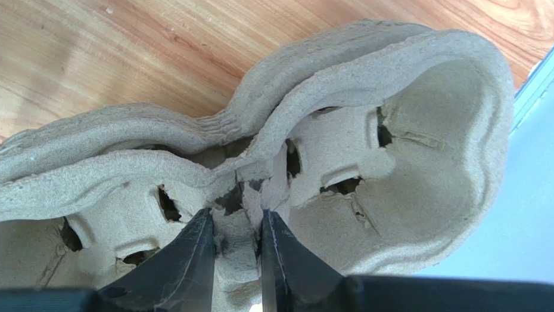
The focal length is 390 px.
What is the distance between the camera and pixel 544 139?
11.65 inches

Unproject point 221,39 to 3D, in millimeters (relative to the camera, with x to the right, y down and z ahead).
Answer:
(-29, -60, 201)

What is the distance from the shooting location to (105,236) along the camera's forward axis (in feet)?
0.550

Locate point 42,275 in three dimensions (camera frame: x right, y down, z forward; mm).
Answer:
(-102, 52, 154)

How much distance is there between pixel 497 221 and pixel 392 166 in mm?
156

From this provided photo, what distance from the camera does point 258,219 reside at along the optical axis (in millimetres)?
146

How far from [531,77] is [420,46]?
158 mm

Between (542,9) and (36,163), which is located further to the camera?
(542,9)

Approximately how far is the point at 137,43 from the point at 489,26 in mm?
201

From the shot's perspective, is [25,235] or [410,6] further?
[410,6]

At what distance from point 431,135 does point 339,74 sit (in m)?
0.069

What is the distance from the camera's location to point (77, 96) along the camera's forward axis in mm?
191

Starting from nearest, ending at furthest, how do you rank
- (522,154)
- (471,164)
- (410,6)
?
1. (471,164)
2. (410,6)
3. (522,154)

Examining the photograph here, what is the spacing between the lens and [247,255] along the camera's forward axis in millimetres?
146

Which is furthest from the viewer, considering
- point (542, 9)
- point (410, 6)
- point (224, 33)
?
point (542, 9)

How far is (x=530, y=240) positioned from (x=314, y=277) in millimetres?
279

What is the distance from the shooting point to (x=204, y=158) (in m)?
0.161

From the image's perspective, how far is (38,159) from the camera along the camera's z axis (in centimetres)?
12.9

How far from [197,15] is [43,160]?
0.106 meters

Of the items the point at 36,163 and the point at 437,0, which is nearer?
the point at 36,163

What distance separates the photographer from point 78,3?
177mm

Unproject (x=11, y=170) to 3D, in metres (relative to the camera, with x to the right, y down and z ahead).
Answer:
(-0.095, 0.005, 0.127)

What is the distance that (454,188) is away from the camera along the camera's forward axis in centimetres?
18.4
